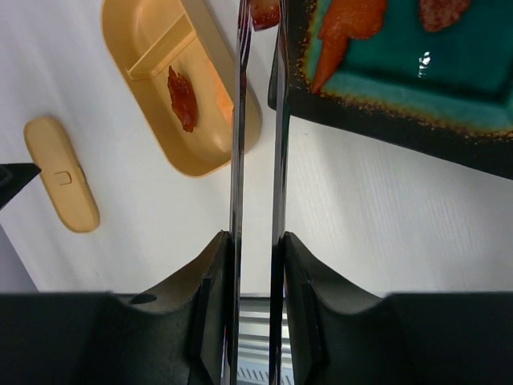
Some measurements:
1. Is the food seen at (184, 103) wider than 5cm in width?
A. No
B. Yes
A.
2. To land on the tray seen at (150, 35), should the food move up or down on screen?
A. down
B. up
B.
